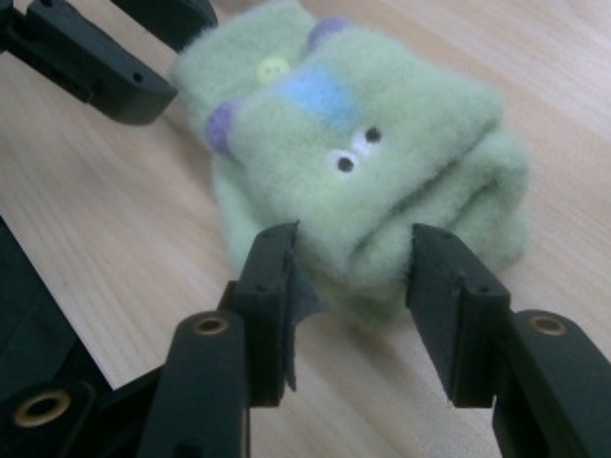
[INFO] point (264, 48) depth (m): 0.137
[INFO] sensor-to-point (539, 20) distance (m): 0.186
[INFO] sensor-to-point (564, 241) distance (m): 0.141
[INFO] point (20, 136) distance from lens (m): 0.182
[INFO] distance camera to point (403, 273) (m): 0.093
